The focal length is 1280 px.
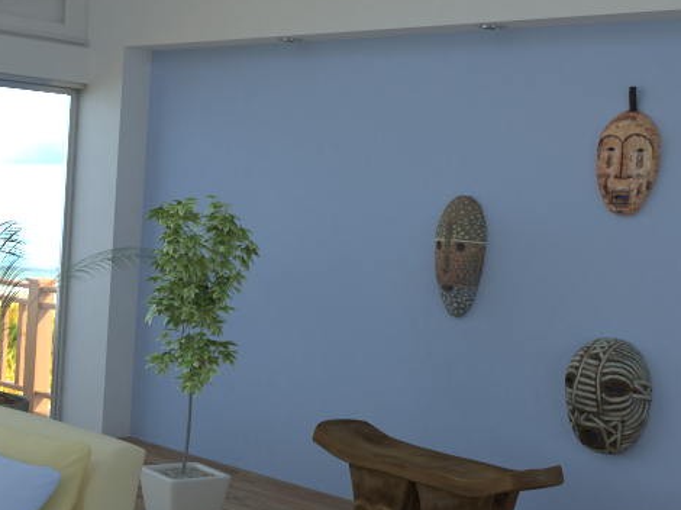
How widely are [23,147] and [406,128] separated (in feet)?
7.81

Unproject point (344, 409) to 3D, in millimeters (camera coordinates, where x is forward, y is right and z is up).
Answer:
(6190, 15, -740)

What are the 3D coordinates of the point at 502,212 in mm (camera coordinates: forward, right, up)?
(5595, 692, 184)

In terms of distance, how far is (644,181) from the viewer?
5.10m

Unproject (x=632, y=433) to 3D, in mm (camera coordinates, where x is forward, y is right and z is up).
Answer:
(5103, 1132, -696)

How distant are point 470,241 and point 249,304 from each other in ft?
4.87

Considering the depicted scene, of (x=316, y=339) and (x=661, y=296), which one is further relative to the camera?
(x=316, y=339)

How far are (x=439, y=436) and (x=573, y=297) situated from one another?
3.05ft

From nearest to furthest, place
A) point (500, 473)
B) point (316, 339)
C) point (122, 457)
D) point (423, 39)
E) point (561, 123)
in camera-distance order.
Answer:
point (122, 457) < point (500, 473) < point (561, 123) < point (423, 39) < point (316, 339)

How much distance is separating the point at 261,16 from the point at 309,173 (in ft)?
2.65

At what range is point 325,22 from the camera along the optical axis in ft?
19.8

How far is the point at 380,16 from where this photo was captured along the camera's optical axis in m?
5.81

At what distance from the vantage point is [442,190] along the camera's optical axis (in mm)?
5811

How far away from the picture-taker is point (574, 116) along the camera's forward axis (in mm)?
5359

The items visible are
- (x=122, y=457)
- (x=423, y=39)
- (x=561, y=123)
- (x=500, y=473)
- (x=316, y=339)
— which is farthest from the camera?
(x=316, y=339)

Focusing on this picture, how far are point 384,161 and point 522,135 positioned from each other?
30.1 inches

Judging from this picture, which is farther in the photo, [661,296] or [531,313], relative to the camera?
[531,313]

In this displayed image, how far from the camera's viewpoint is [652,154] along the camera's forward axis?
5082 mm

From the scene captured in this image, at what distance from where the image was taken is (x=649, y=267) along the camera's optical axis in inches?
202

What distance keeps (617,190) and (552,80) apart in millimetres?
578

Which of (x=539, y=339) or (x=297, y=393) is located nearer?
(x=539, y=339)

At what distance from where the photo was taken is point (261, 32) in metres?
6.32

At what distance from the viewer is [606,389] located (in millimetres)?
5060
